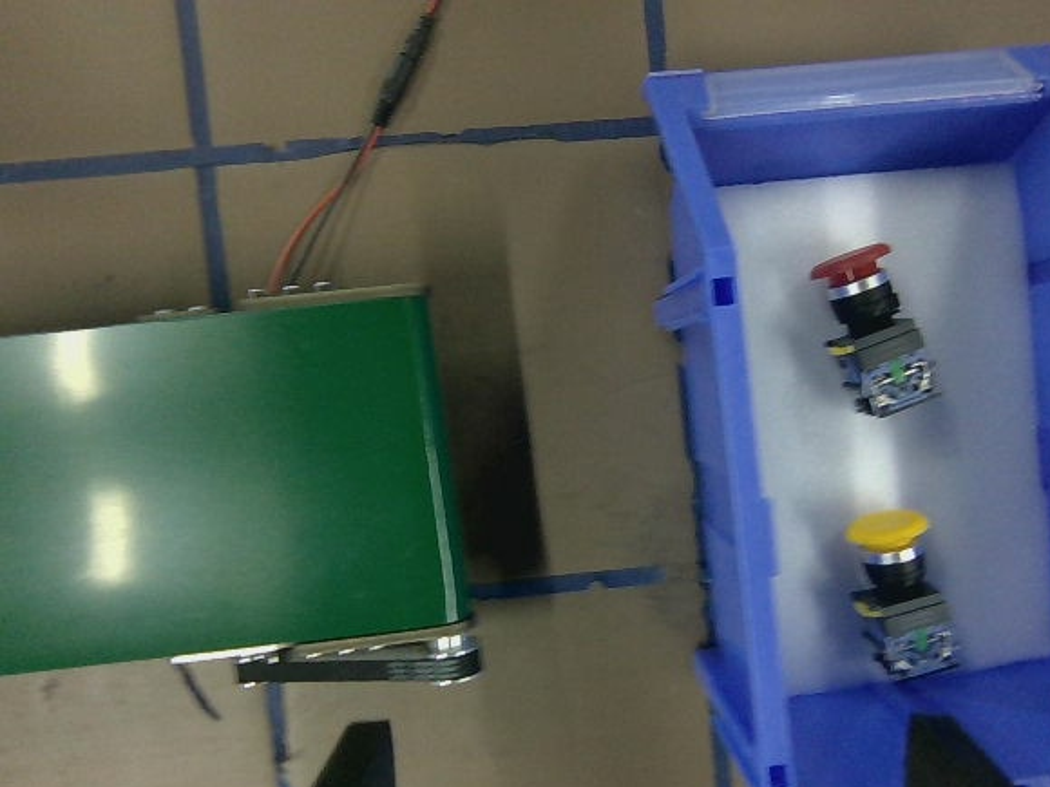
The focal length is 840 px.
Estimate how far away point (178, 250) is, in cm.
43.2
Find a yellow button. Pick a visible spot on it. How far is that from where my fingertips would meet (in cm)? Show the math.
Where the fingertips would meet: pixel (644, 737), depth ~ 16.0 cm
Yellow button: pixel (895, 529), depth ~ 40.2 cm
Ahead = object depth - fingertip depth = 40.2 - 16.0 = 24.2 cm
Right of the fingertips ~ 13.7 cm
Down from the fingertips ~ -1.2 cm
Total distance = sqrt(ahead**2 + right**2 + down**2) = sqrt(24.2**2 + 13.7**2 + (-1.2)**2) = 27.8 cm
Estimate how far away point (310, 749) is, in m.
0.458
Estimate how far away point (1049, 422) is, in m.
0.423
